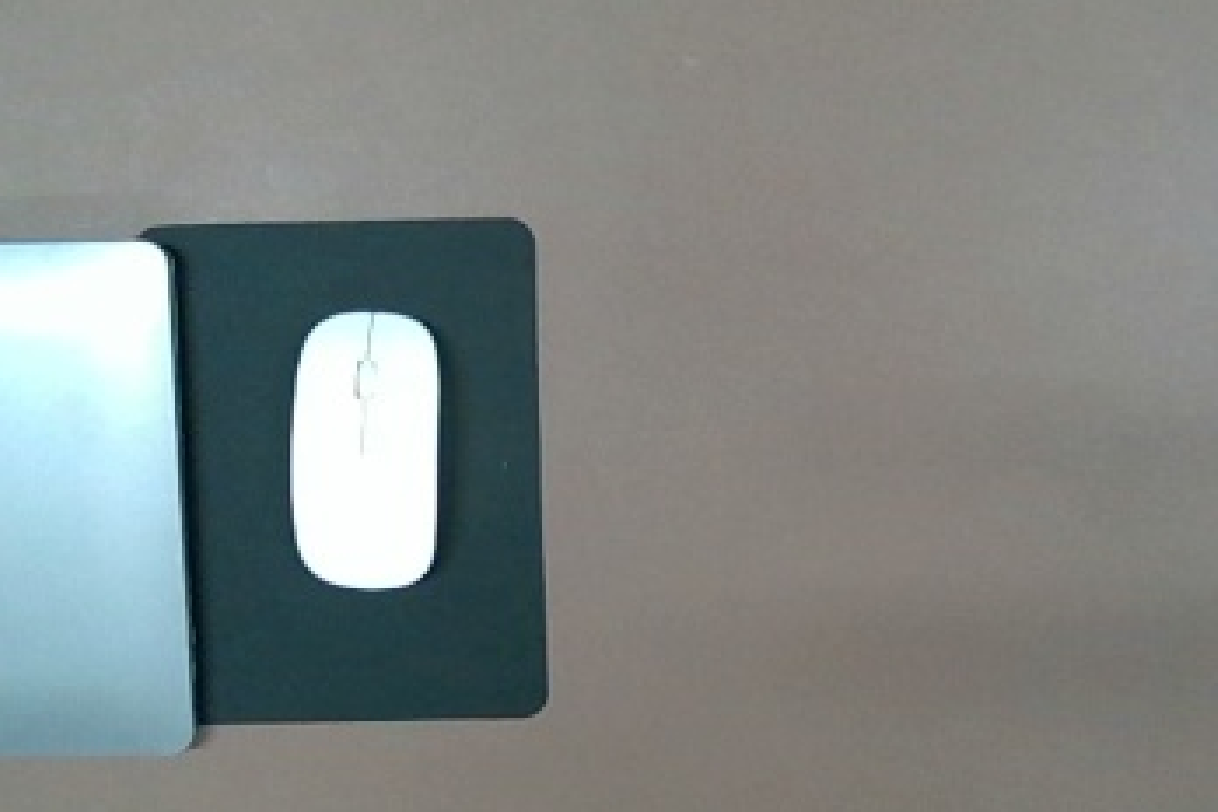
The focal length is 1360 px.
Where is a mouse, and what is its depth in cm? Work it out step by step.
Location: (365, 390)
Opposite edges: (365, 313), (365, 589)
Apparent size = 589 - 313 = 276 px
Physical size: about 11.2 cm
Depth = focal length * physical size / apparent size = 1360 * 11.2 / 276 = 55.2 cm
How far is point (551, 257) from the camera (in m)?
0.554
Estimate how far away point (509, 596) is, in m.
0.567
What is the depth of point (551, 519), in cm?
56.5
